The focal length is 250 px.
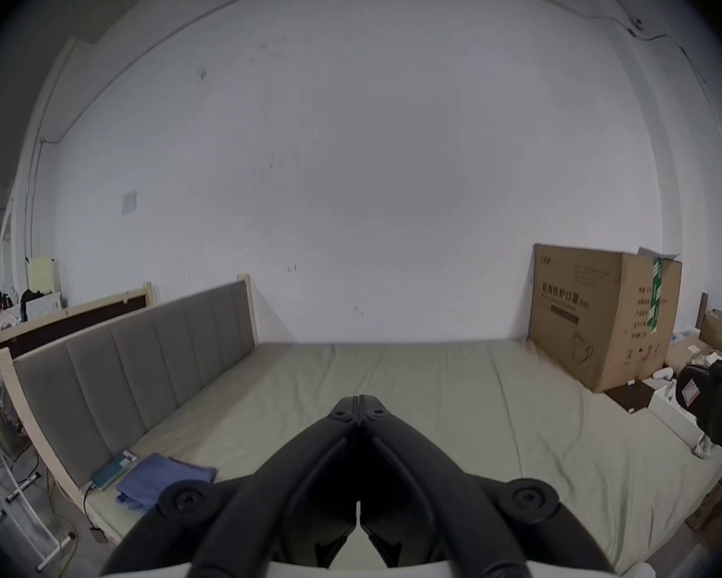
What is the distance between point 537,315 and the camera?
106.5 cm

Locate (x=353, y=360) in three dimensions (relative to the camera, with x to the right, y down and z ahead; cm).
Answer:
(-3.3, 31.0, 104.9)

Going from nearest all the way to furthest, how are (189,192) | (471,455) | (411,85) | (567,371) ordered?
1. (471,455)
2. (567,371)
3. (411,85)
4. (189,192)

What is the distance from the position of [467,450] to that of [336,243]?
3.289 feet

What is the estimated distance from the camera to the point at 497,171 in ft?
3.39

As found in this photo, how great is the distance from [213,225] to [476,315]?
1.51 m

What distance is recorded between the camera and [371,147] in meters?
1.08

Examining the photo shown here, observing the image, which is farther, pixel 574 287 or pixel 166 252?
pixel 166 252

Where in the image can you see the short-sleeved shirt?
(166, 480)

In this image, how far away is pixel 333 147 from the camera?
109.7cm

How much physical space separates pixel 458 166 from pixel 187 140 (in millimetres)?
1609

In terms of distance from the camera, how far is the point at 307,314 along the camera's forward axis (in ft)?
4.15

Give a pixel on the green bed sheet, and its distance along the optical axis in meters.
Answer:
[458,394], 0.741 meters

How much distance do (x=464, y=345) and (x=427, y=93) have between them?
1.29 meters

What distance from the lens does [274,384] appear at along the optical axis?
861 mm

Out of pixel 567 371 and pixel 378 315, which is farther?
pixel 378 315

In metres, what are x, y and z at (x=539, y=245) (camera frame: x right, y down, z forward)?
(0.902, -0.227, 1.036)

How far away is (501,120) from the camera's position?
0.97 meters

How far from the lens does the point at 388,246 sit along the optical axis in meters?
1.16

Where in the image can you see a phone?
[110, 469]
